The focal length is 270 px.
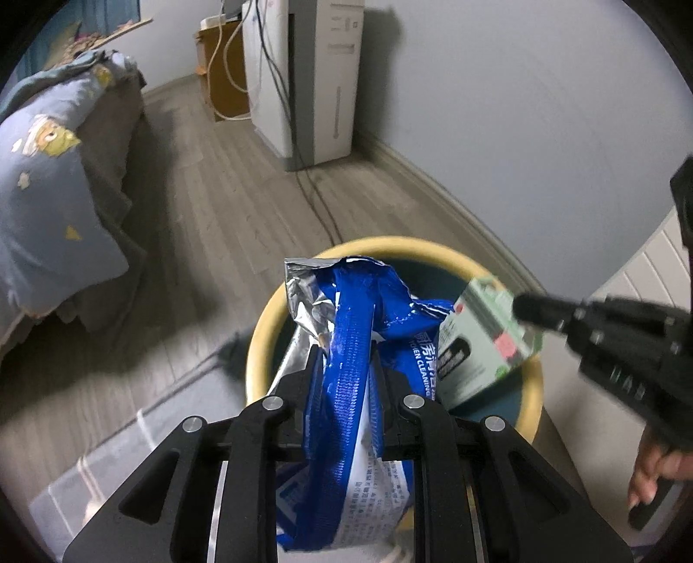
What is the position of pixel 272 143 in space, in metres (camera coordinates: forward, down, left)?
(0.756, -0.462, 0.242)

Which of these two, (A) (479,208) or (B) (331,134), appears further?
(B) (331,134)

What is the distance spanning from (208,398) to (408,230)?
0.579 m

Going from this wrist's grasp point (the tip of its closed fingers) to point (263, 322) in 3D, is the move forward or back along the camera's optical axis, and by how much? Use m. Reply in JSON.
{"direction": "forward", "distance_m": 0.074}

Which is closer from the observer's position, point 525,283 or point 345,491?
point 345,491

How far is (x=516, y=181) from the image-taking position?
439mm

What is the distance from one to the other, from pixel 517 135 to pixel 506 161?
0.066m

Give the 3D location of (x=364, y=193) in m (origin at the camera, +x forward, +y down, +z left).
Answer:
(0.714, -0.259, -0.047)

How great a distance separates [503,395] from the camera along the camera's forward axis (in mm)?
222

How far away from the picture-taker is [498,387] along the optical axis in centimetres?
23.4

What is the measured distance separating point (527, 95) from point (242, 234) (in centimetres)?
69.1

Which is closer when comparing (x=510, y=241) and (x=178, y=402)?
(x=178, y=402)

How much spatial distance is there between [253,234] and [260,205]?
107 mm

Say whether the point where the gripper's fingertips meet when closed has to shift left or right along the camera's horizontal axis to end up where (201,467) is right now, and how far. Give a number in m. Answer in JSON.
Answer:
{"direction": "left", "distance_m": 0.038}

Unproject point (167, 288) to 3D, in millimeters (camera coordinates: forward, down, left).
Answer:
(508, 6, 409)

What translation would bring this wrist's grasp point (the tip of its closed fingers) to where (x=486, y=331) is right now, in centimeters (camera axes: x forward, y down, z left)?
(4.1, -0.2, -10.0)

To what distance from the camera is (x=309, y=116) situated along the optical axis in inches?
24.72

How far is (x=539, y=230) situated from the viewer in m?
0.440

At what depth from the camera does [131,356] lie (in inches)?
16.28

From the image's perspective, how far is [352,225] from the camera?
2.096 ft

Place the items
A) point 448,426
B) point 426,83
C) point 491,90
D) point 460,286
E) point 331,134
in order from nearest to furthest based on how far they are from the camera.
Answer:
point 448,426
point 460,286
point 491,90
point 426,83
point 331,134

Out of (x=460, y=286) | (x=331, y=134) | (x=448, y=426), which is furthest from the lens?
(x=331, y=134)

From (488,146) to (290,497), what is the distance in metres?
0.625

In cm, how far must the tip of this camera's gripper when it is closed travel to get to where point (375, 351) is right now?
2.8

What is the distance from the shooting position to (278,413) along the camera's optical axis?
2.81 inches

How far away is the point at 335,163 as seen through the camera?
787 millimetres

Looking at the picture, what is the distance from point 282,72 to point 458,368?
70.3 centimetres
